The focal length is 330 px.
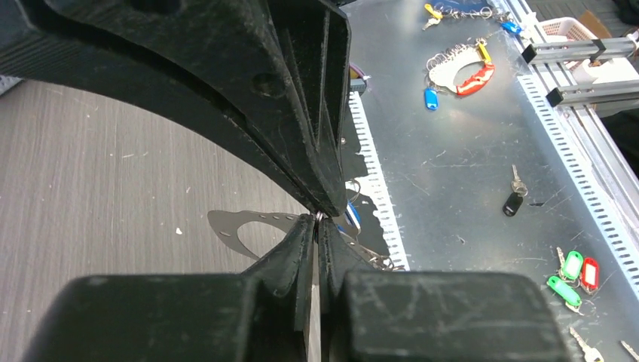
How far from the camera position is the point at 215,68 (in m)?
0.07

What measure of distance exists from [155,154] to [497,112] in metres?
0.61

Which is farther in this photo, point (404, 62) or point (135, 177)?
point (404, 62)

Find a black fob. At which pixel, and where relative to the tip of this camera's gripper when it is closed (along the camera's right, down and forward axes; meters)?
[514,202], offset (0.321, 0.014, 0.379)

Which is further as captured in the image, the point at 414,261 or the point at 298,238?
the point at 414,261

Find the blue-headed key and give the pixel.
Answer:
[352,217]

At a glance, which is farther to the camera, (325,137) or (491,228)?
(491,228)

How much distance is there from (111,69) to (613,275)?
0.68 metres

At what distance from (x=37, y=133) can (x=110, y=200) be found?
175 mm

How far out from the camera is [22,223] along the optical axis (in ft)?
1.47

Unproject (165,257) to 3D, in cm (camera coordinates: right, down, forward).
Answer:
(-21.3, 10.3, 44.8)

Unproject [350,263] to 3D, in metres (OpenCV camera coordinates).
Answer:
(0.009, 0.022, 0.089)

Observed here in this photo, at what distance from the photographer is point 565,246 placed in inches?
20.03

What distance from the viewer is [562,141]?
59.7 centimetres

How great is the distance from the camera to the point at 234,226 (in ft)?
1.56

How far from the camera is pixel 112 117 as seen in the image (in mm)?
530

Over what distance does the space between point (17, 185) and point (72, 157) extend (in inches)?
3.06

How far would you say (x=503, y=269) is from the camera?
0.48 metres

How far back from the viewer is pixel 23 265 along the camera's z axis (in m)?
0.43
